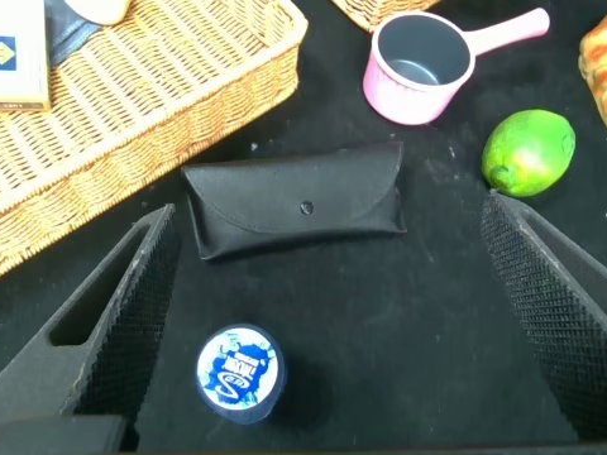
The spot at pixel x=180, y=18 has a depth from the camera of 39.0 centimetres.
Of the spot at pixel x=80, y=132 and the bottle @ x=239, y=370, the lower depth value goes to the bottle @ x=239, y=370.
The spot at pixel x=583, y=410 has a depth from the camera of 8.8 centimetres.
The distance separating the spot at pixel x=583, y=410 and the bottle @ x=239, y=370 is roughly 15.6 centimetres.
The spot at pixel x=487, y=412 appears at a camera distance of 28.6 centimetres.
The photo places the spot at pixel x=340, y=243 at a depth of 32.6 centimetres.
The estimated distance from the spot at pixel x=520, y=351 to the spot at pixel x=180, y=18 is 41.6 centimetres.
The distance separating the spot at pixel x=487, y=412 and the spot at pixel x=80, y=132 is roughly 38.0 centimetres.
